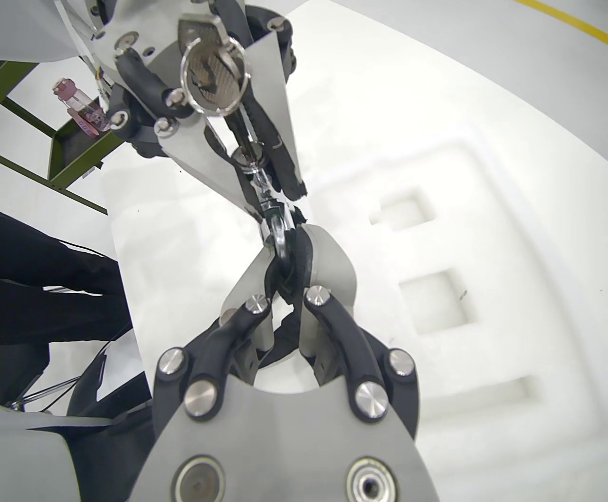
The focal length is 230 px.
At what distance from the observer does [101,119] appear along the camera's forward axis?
0.806 meters

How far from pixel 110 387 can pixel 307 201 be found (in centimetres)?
70.4

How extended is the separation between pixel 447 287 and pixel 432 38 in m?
1.393

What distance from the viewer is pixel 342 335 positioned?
7.0 cm

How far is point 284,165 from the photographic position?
0.082 metres

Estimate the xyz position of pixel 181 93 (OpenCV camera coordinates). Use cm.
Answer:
(-4.2, -5.4, 8.2)

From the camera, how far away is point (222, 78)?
8.0 cm

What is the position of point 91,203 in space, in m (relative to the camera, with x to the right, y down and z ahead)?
(-0.814, -0.147, 0.874)

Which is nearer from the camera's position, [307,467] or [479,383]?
[307,467]

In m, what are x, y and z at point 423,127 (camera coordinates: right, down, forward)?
(0.160, -0.141, 0.272)

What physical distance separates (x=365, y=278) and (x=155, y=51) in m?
0.213

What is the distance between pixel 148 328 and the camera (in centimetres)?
31.1

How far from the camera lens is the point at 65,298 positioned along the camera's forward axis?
52.3 centimetres

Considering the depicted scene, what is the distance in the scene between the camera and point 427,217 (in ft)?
0.722

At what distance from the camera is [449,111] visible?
269 mm

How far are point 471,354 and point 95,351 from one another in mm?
1386

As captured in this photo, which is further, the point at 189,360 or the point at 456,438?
the point at 456,438

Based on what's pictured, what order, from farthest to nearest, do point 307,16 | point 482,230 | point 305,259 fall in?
1. point 307,16
2. point 482,230
3. point 305,259

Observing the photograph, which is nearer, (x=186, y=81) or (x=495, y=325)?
(x=186, y=81)

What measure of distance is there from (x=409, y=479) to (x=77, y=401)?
881 mm

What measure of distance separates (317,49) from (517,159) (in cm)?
34.7

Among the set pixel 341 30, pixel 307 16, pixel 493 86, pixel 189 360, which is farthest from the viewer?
pixel 307 16

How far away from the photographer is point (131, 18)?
9.4 centimetres
